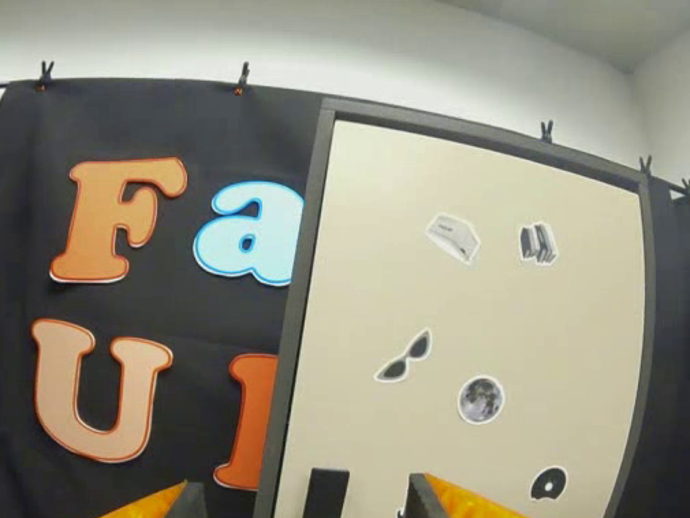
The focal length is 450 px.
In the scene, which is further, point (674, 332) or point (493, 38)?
point (493, 38)

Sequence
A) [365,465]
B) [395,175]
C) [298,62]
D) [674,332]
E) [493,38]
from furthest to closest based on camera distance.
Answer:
1. [493,38]
2. [298,62]
3. [674,332]
4. [395,175]
5. [365,465]

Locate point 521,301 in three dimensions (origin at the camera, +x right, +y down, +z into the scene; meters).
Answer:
(0.167, 0.043, 0.385)

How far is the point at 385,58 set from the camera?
1541mm

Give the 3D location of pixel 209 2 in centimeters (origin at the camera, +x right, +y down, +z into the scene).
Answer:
(-53.7, -125.9, 148.8)

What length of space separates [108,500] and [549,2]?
255.0 centimetres

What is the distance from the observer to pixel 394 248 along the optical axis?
0.382m

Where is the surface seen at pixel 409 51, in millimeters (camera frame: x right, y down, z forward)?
(277, -959, 1577)

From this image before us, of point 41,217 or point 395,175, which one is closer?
point 395,175

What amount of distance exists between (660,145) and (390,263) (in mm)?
2022

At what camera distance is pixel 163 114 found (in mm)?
913

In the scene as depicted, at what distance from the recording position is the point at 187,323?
29.62 inches

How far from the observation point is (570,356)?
1.241 ft

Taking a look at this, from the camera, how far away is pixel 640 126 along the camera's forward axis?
5.779 feet

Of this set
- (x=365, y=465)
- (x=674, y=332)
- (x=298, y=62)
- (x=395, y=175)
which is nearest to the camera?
(x=365, y=465)

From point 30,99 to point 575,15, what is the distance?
221.5cm

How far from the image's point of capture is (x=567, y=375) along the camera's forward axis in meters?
0.373

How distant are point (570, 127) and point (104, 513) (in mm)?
2172

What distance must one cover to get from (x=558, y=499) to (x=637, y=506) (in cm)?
49.8

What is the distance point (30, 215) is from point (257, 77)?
28.01 inches

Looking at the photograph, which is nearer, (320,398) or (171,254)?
(320,398)

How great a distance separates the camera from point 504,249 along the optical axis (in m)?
0.395

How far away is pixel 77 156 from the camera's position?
32.55 inches
